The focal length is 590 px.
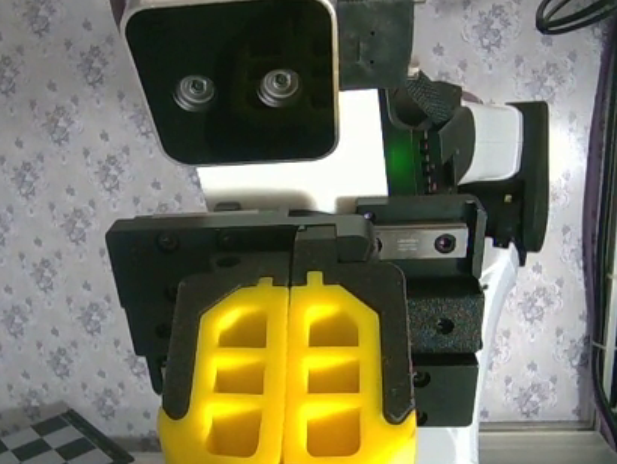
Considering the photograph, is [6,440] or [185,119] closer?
[185,119]

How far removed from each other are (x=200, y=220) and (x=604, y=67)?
0.642m

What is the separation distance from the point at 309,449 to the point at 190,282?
48mm

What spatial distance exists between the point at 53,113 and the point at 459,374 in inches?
27.45

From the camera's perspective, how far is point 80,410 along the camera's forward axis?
81.7 cm

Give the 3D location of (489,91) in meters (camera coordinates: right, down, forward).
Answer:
(0.203, -0.157, 0.692)

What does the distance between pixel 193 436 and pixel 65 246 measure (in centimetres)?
72.5

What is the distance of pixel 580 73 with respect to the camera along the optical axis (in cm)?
68.2

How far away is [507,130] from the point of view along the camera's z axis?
454 millimetres

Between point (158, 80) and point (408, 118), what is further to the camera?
point (408, 118)

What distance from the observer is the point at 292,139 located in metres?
0.135

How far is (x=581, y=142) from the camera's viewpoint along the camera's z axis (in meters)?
0.696

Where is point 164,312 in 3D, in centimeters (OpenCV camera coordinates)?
(-4.0, 2.3, 16.2)

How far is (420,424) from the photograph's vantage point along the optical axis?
0.573 feet

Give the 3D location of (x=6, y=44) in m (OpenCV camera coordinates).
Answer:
(-0.371, -0.230, 0.718)

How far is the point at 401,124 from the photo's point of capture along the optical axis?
270 mm

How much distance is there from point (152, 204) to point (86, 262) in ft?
0.413

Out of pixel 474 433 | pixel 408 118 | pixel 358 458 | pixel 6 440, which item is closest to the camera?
pixel 358 458

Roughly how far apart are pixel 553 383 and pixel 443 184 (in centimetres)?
57.7

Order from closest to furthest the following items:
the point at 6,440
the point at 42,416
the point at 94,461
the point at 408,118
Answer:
the point at 408,118 < the point at 94,461 < the point at 6,440 < the point at 42,416

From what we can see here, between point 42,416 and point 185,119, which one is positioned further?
point 42,416

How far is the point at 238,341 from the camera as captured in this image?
12.9 centimetres

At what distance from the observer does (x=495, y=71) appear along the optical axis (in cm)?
68.7
